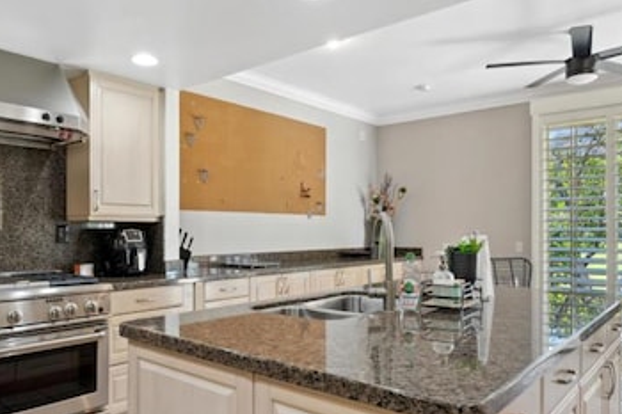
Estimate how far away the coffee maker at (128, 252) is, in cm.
360.2
